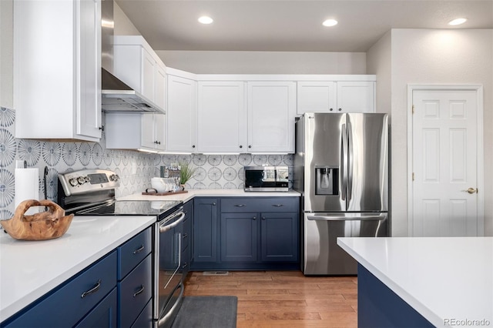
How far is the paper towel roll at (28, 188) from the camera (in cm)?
145.3
